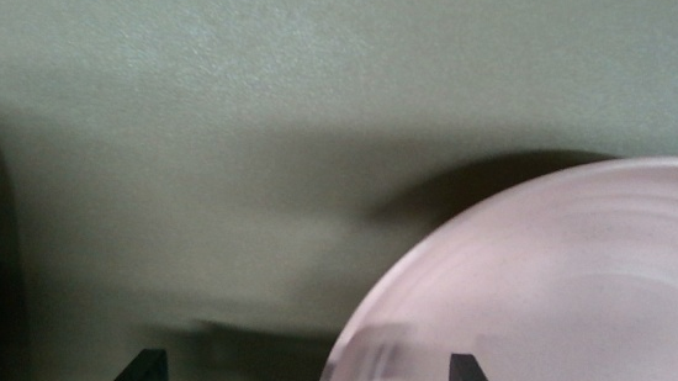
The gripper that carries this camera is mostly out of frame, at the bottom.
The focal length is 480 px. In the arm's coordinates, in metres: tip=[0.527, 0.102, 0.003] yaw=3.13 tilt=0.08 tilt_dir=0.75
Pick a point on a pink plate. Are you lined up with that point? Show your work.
Pink plate: pixel (583, 280)
Going straight down, the gripper lands at: (312, 367)
Offset right in the image ≈ 0.093 m
Offset up in the image ≈ 0.034 m
Image right, in the arm's axes = (cos(yaw), sin(yaw)) = (cos(3.13), sin(3.13)) = (-1.000, 0.012)
Image up, in the arm's axes = (-sin(yaw), cos(yaw)) = (-0.012, -1.000)
Move = offset right × image right + offset up × image up = 0.093 × (-1.000, 0.012) + 0.034 × (-0.012, -1.000) = (-0.093, -0.033) m
New position = tip + move = (0.527, 0.102) + (-0.093, -0.033) = (0.434, 0.069) m
Length of the move = √((-0.093)² + (-0.033)²) = 0.099 m
Lined up (within 0.02 m)? 0.099 ≥ 0.02, so no
